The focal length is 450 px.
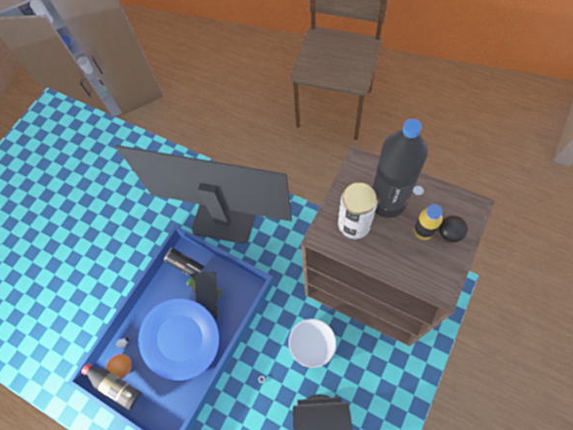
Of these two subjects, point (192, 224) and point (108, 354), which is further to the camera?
point (192, 224)

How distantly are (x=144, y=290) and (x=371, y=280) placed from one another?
0.82 meters

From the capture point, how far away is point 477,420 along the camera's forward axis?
2.17 meters

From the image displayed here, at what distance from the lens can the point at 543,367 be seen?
2253 mm

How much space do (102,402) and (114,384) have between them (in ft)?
0.27

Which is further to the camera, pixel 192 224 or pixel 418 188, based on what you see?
pixel 192 224

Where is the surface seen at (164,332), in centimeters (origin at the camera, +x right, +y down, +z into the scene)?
(-38.9, 37.5, 143.2)

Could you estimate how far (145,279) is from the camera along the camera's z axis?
154.5 centimetres

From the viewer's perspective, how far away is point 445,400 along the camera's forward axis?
87.36 inches

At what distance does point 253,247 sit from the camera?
5.302ft

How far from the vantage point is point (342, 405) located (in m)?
0.95

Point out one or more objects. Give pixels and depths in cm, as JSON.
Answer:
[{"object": "phone", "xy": [207, 292], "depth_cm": 147.2}, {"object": "jar", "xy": [356, 210], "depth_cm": 93.3}, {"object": "bottle", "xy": [112, 386], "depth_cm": 134.0}]

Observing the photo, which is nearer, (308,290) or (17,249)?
(308,290)

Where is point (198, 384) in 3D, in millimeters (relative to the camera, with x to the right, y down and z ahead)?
(-280, 539, 1434)

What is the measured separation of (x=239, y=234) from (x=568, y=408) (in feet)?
5.95

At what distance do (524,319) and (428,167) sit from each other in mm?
983

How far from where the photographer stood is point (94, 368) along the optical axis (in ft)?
4.49

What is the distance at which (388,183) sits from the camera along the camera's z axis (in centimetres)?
93.9
